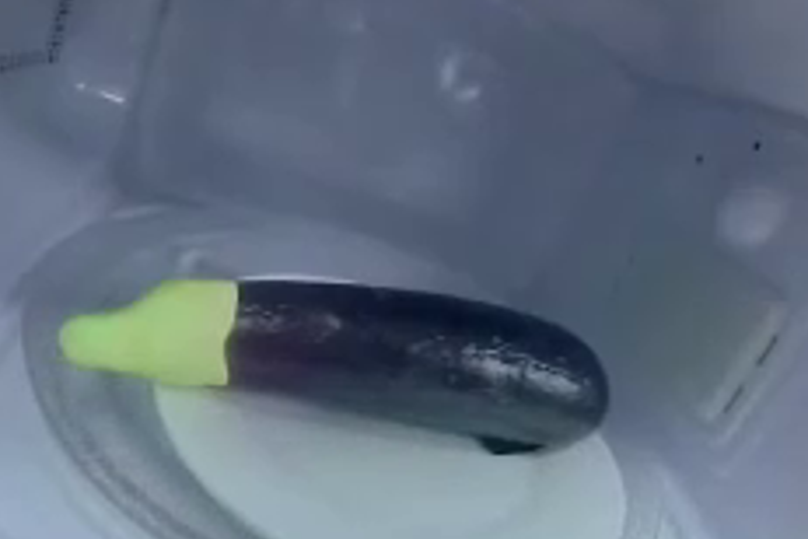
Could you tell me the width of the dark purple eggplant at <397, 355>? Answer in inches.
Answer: 1.6 inches
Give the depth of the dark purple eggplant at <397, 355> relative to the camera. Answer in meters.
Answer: 0.166 meters
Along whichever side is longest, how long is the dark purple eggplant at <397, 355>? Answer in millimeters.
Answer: 168 millimeters
